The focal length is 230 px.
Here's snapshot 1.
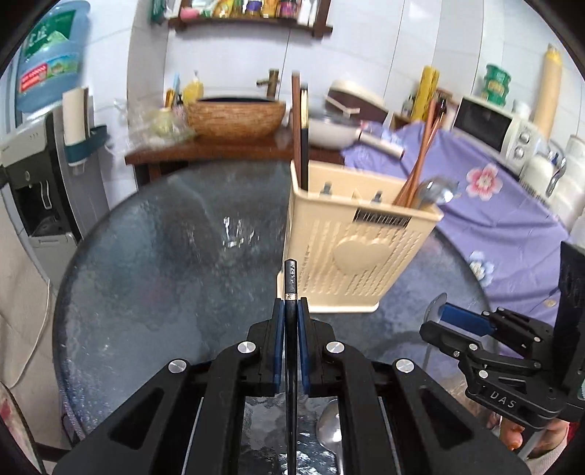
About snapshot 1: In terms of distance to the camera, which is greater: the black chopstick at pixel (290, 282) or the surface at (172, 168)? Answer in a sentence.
The surface at (172, 168) is more distant.
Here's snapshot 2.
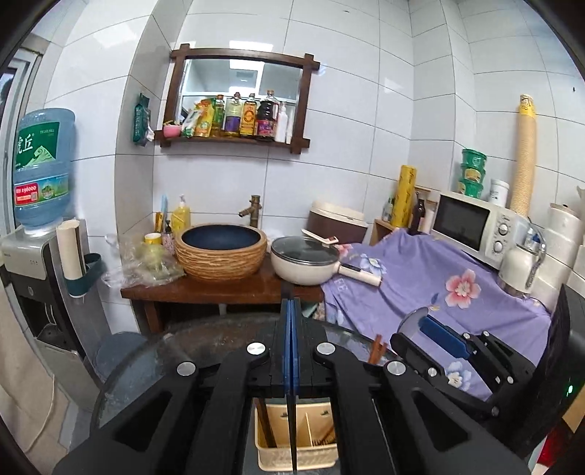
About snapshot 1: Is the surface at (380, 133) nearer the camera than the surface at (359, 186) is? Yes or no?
no
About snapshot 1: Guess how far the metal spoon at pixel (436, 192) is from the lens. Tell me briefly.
About 19.8cm.
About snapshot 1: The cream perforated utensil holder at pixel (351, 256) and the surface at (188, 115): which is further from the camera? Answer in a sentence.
The surface at (188, 115) is farther.
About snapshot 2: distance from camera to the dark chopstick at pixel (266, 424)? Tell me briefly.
Depth: 22.6cm.
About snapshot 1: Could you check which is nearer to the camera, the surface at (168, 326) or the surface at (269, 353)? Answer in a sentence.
The surface at (269, 353) is in front.
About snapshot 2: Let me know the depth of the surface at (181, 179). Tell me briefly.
Approximately 101.8cm.
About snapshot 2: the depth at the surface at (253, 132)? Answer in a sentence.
The depth is 95.5cm.
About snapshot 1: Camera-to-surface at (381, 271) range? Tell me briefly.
22.4cm, roughly.
